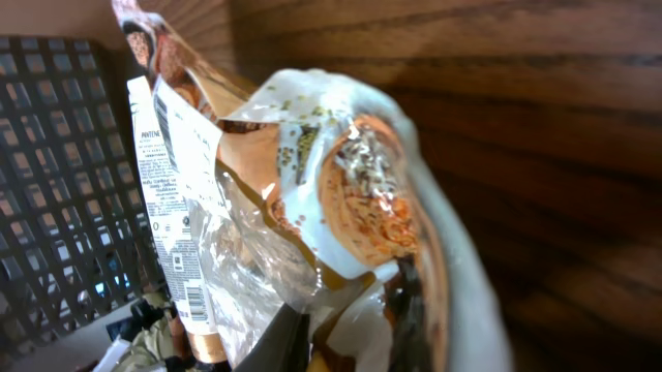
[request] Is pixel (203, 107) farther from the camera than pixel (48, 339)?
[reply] no
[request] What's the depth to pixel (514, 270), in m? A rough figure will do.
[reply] approx. 0.06 metres
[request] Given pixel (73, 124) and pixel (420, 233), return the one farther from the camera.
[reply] pixel (73, 124)
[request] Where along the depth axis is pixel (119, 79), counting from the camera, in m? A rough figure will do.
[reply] approx. 0.41 metres
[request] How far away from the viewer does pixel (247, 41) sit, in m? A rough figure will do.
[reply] approx. 0.13 metres
